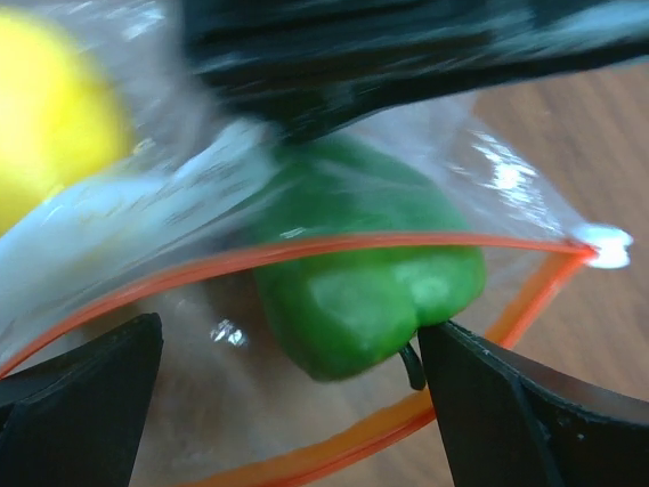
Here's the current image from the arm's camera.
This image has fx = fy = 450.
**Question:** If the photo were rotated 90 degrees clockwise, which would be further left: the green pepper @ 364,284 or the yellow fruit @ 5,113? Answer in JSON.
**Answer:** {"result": "the green pepper"}

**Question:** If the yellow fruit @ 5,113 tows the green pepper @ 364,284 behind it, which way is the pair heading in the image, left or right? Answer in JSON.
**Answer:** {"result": "left"}

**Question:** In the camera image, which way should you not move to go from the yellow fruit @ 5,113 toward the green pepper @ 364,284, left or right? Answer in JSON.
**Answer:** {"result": "left"}

